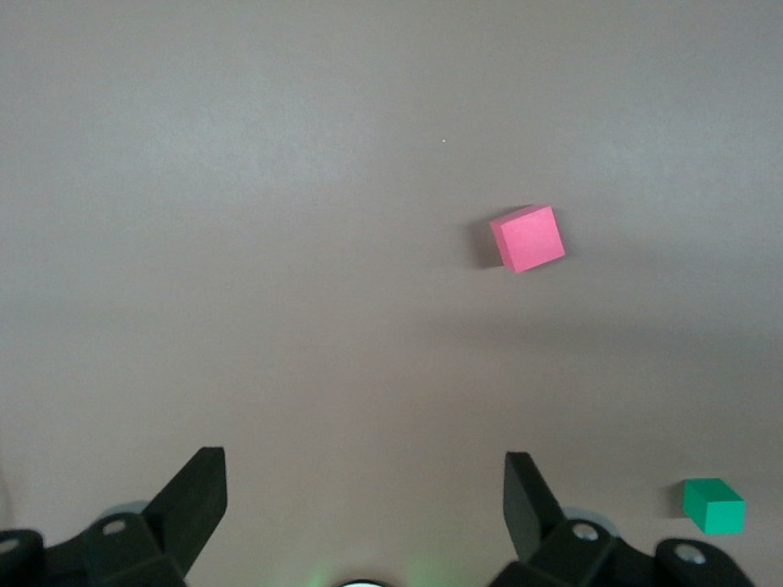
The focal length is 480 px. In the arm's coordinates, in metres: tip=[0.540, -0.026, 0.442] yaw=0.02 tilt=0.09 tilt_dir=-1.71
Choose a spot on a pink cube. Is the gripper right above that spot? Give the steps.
Pink cube: at (526, 232)
Where the gripper would land: (392, 284)
Error right in the image ≈ 0.153 m
Error up in the image ≈ 0.066 m
Image right, in the arm's axes = (cos(yaw), sin(yaw)) = (cos(0.02), sin(0.02)) = (1.000, 0.020)
Image up, in the arm's axes = (-sin(yaw), cos(yaw)) = (-0.020, 1.000)
Move = error right × image right + error up × image up = 0.153 × (1.000, 0.020) + 0.066 × (-0.020, 1.000) = (0.152, 0.069) m
New position = tip + move = (0.540, -0.026) + (0.152, 0.069) = (0.692, 0.043) m
Length of the move = √(0.152² + 0.069²) = 0.167 m
Lined up (within 0.02 m)? 0.167 ≥ 0.02, so no
